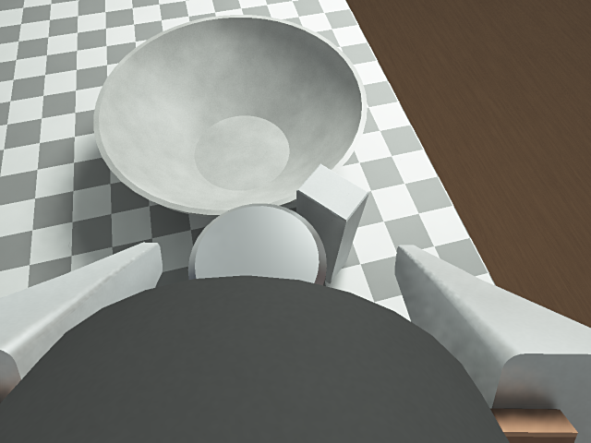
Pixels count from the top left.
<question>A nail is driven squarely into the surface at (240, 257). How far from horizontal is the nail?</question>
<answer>90 deg</answer>
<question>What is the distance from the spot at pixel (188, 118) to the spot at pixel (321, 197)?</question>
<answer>20.7 cm</answer>
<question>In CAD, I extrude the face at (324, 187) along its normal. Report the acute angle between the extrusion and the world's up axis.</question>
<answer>0 deg</answer>
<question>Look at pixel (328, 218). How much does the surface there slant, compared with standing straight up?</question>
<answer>0 deg</answer>
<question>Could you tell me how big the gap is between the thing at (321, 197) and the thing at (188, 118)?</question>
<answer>0.6 cm</answer>
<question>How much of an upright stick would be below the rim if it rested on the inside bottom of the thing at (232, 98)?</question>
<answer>6.6 cm</answer>
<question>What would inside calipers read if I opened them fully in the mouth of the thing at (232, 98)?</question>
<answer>20.6 cm</answer>
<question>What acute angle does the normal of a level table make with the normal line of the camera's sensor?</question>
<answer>28 deg</answer>
